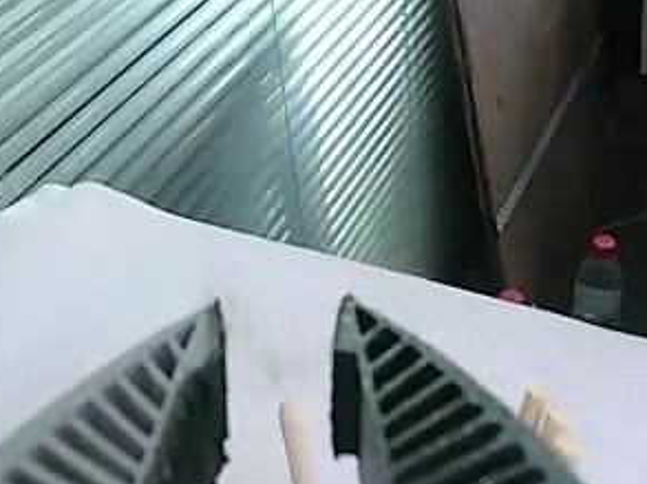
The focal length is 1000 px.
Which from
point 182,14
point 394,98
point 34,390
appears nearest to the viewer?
point 34,390

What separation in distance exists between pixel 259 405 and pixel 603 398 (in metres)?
0.148

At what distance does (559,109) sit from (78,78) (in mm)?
940

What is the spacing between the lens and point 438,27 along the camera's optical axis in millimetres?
1120

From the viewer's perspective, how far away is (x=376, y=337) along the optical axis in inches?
4.54

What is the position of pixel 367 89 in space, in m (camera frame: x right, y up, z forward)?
(0.045, 0.153, 1.003)

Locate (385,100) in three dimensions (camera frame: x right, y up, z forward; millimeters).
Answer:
(65, 147, 1043)

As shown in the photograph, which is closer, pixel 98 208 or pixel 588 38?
pixel 98 208

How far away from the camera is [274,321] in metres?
0.495

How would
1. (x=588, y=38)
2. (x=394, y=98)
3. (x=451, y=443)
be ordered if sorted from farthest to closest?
(x=588, y=38)
(x=394, y=98)
(x=451, y=443)

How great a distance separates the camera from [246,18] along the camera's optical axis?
2.615 ft

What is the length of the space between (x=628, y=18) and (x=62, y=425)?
1684 millimetres

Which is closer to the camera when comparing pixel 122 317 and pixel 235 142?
pixel 122 317

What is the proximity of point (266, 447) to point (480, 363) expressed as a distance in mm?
101

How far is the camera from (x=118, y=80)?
67.6cm

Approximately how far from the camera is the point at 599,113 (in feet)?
5.188

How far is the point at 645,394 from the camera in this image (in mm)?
443

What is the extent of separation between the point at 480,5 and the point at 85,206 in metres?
0.708

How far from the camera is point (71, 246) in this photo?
54.3 centimetres

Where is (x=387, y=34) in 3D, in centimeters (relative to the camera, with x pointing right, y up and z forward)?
(6.6, 21.3, 101.9)

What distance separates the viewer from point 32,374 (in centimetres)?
48.6

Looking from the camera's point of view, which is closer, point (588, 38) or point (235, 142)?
point (235, 142)

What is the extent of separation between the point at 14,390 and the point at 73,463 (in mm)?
407
